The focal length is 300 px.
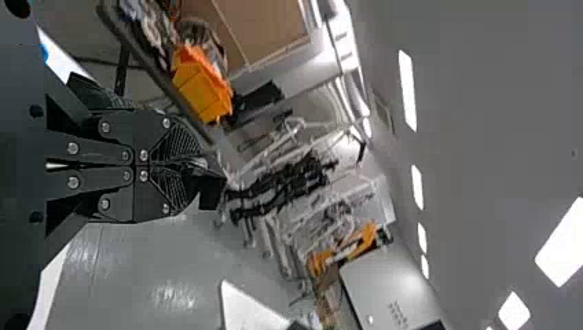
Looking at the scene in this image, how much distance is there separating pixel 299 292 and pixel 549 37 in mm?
4392

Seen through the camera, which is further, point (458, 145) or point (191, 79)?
point (458, 145)

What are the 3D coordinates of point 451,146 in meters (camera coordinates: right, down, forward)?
(1.890, -0.211, 3.598)

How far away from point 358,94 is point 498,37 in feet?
11.133

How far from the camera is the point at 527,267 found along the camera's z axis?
10.140 feet

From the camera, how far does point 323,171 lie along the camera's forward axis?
336.1 cm

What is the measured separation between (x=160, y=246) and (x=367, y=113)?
188.49 inches

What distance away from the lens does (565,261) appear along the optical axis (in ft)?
8.128

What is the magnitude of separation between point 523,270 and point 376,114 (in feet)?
11.844

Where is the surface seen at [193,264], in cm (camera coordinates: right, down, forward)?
(-78.6, 77.5, 228.3)

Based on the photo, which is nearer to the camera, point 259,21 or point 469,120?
point 469,120

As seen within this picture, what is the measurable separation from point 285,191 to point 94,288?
88.02 inches

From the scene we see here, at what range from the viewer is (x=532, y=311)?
334.6 centimetres

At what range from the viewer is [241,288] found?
290.9 cm

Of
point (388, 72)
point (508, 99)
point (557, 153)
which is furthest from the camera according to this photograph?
point (388, 72)

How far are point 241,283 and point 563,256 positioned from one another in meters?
2.844

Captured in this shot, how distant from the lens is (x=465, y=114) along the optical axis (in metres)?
3.080

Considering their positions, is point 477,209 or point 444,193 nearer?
point 477,209

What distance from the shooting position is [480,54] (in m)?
2.528

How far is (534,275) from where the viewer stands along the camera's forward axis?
3030mm

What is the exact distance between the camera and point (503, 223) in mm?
3162

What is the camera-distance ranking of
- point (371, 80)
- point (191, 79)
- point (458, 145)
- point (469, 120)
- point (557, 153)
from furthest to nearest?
point (371, 80) → point (458, 145) → point (469, 120) → point (557, 153) → point (191, 79)

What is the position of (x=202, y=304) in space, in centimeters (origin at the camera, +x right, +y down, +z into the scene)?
(-67.4, 102.4, 215.7)
